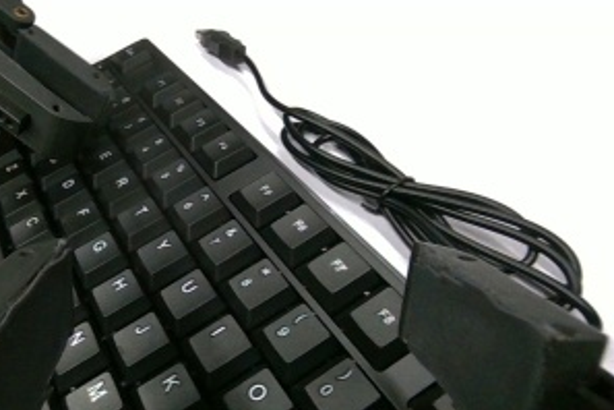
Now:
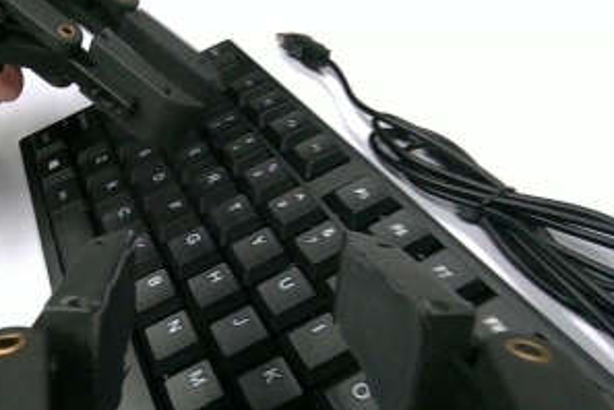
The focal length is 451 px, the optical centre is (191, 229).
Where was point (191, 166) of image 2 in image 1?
[101, 171]
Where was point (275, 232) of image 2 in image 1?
[181, 235]
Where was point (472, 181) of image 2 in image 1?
[375, 172]
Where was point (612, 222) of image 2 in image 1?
[500, 208]
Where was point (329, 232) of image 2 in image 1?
[232, 232]
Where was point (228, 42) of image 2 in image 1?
[144, 41]
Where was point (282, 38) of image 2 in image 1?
[200, 35]
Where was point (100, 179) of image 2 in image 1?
[10, 188]
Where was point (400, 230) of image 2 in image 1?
[300, 226]
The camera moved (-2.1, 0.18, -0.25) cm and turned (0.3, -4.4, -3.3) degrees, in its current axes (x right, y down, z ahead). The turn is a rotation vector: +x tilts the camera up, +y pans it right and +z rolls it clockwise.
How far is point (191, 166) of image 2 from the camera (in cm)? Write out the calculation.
Same point in image 1: (101, 171)
Lens distortion: small
With the camera's turn undone = (101, 171) rotated by (-0.3, 4.4, 3.3) degrees = (140, 170)
Parallax in x = 140 - 191 = -51 px
Pixels from centre = 140 - 191 = -51 px
Depth = (focal length × move right - pixels from centre × move ahead) / parallax = (451 × (-2.1) - (-51) × (-0.25)) / (-51) = (-947.1 - 12.75) / (-51) = -959.85 / (-51) = 18.8 cm
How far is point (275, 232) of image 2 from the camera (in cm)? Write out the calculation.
Same point in image 1: (181, 235)
Lens distortion: small
With the camera's turn undone = (181, 235) rotated by (-0.3, 4.4, 3.3) degrees = (215, 238)
Parallax in x = 215 - 275 = -60 px
Pixels from centre = 215 - 191 = 24 px
Depth = (focal length × move right - pixels from centre × move ahead) / parallax = (451 × (-2.1) - 24 × (-0.25)) / (-60) = (-947.1 - (-6)) / (-60) = -941.1 / (-60) = 15.7 cm
